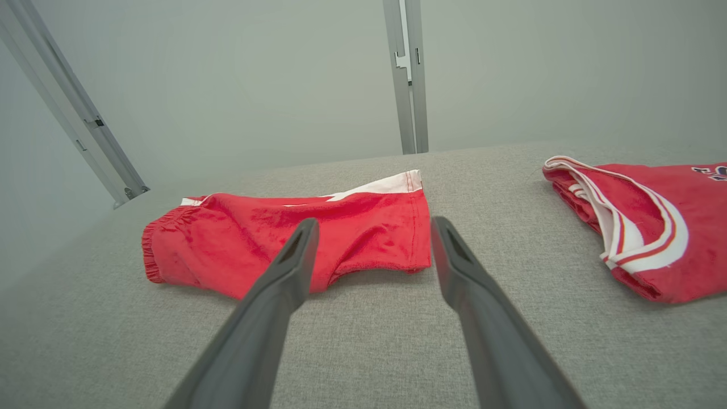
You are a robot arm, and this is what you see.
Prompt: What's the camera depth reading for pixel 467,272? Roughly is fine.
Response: 3 inches

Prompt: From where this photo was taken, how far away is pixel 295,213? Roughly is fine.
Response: 12 inches

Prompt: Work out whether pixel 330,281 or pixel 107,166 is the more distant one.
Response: Pixel 107,166

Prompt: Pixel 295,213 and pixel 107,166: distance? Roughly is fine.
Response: 39 inches

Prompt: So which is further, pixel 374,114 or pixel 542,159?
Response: Pixel 374,114

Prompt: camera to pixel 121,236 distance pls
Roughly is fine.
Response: 17 inches

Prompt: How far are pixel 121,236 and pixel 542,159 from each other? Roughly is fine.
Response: 25 inches

